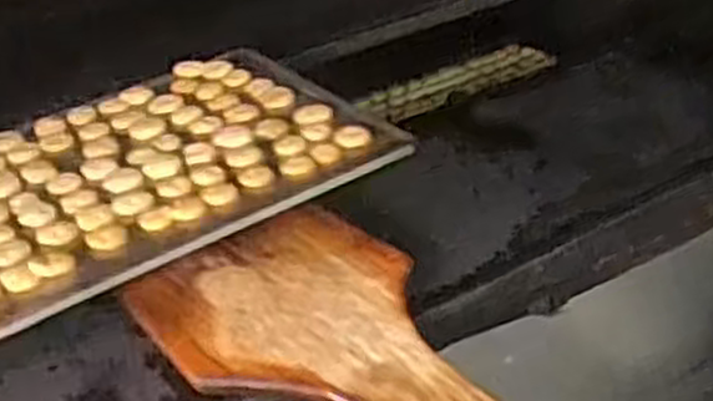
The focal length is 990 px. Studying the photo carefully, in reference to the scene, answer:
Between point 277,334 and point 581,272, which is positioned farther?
point 581,272

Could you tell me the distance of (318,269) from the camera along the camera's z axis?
2.604 ft

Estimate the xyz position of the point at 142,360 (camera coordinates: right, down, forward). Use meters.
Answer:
(-0.156, 0.117, 0.738)

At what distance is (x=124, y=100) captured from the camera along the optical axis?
42.43 inches

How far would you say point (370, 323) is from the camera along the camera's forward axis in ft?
2.390

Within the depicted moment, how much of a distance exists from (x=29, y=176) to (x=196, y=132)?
160 millimetres

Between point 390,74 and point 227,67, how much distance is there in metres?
0.872

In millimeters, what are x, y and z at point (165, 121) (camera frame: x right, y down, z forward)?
(-194, -81, 1026)

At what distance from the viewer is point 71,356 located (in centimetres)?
74.3

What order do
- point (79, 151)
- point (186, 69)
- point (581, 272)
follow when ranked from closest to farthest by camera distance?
point (581, 272) < point (79, 151) < point (186, 69)

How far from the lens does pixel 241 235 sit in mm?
839

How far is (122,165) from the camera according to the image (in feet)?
3.132

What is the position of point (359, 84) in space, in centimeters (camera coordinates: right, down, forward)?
(0.7, -23.3, 198.2)

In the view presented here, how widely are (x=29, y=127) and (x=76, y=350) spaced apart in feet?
1.231

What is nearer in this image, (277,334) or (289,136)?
(277,334)

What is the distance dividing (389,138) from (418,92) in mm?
919

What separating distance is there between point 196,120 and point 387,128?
20.8 centimetres

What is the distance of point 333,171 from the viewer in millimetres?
908

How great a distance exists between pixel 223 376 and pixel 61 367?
0.126 metres

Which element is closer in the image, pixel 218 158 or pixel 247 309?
pixel 247 309

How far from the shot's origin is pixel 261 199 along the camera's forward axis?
87.6 centimetres

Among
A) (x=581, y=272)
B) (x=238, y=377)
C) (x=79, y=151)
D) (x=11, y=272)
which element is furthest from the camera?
(x=79, y=151)

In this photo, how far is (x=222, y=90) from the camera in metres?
1.076
